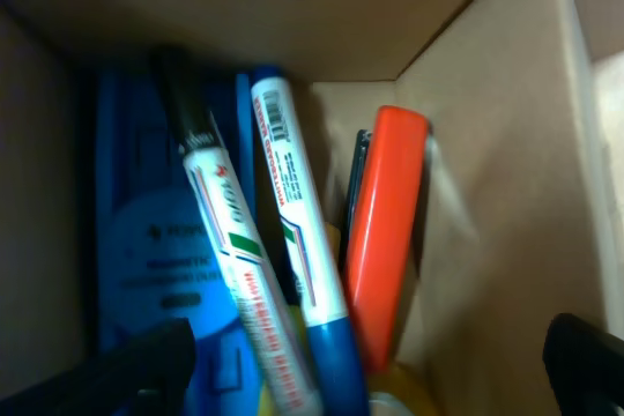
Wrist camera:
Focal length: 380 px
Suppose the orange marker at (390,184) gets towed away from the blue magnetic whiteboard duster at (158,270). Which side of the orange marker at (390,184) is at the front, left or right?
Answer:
right
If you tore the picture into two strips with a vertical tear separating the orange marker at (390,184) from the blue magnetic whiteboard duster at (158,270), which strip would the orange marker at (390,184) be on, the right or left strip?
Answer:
right
